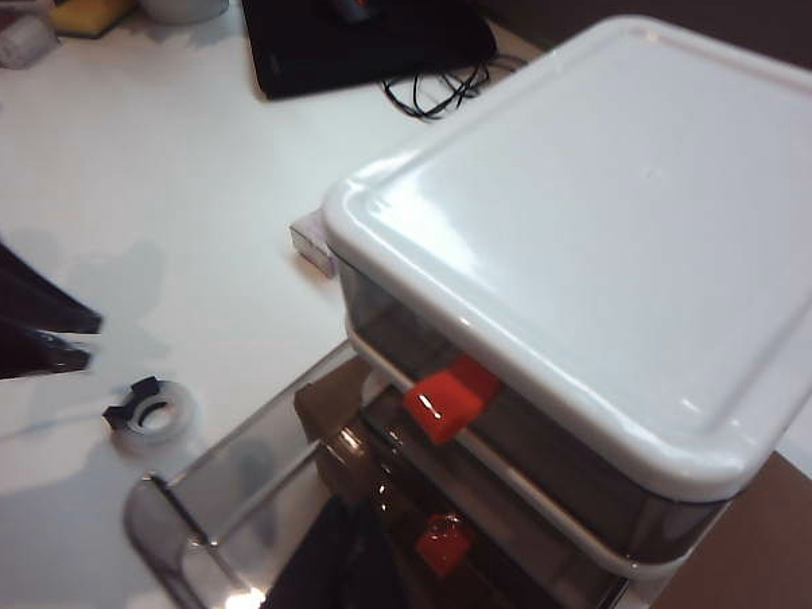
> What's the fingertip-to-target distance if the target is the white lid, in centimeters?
about 11.0 centimetres
